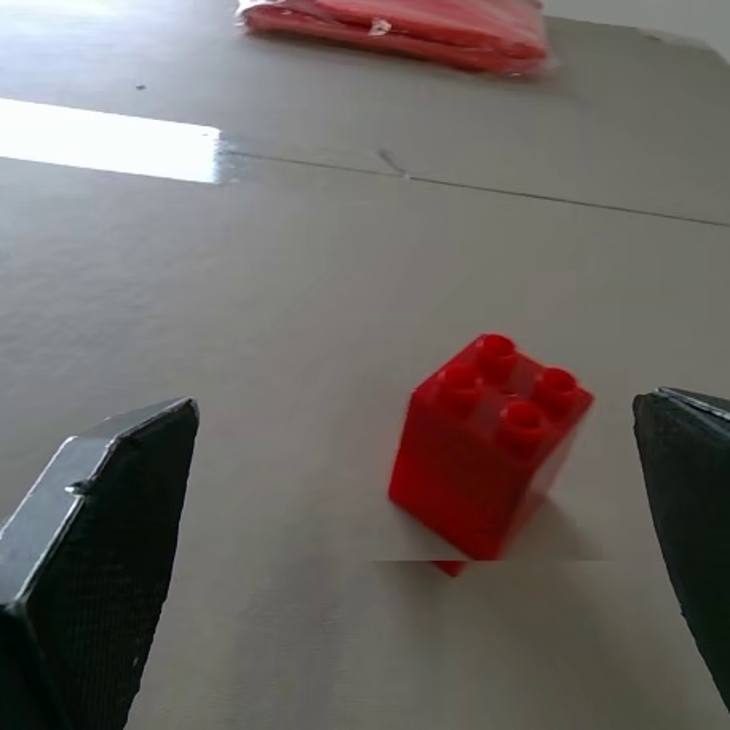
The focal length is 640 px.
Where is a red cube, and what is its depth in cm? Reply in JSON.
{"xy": [491, 422], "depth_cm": 13.0}
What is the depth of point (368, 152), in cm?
30.1
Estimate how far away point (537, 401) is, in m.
0.136
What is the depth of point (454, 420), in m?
0.129
